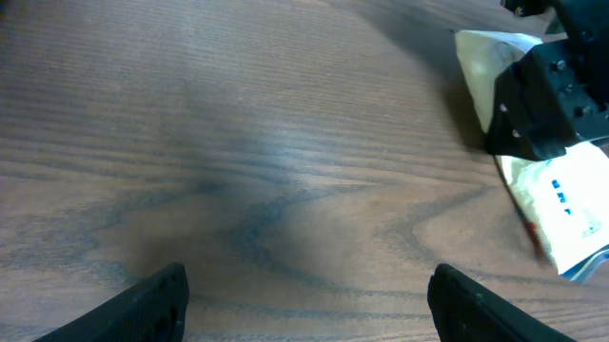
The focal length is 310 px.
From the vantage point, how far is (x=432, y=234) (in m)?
0.226

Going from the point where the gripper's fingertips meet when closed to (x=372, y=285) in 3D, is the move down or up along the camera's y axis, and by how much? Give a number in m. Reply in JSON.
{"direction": "down", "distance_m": 0.039}

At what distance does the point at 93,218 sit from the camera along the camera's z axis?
0.548 ft

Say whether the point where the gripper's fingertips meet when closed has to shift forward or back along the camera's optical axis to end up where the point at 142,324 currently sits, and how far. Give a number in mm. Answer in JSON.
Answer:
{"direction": "back", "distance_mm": 21}

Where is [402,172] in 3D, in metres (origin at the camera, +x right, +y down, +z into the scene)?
(0.074, 0.000, 0.239)

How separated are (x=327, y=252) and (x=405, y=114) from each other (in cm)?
14.0

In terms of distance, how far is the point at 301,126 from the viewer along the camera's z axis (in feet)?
0.748

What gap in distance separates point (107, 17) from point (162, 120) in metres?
0.091

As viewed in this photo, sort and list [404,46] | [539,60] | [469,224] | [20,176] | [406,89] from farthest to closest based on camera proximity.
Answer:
1. [404,46]
2. [406,89]
3. [469,224]
4. [539,60]
5. [20,176]

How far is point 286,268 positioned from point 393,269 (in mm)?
73

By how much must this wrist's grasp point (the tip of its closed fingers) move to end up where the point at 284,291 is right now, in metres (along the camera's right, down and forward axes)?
(-0.012, 0.037, 0.086)

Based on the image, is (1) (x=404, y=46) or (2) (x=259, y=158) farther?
(1) (x=404, y=46)

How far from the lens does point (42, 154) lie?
0.172m

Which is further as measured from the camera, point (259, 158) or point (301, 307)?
point (259, 158)

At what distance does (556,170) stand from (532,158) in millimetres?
60

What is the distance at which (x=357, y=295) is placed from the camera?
7.56 inches

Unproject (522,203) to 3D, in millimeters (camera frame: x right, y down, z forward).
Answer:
(180, 27, 255)

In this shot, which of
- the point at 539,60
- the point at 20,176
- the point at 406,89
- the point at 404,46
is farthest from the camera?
the point at 404,46

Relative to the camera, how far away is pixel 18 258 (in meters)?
0.151

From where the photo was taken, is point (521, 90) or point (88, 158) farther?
point (521, 90)

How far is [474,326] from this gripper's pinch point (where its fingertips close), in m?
0.047

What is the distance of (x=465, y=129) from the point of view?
278mm

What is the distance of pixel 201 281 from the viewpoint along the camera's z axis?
17.1 cm

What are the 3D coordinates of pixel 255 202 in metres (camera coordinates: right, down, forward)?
(-0.033, 0.020, 0.196)

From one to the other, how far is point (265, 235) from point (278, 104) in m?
0.097

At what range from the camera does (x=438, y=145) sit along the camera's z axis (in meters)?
0.261

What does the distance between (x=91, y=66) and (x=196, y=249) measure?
0.457 ft
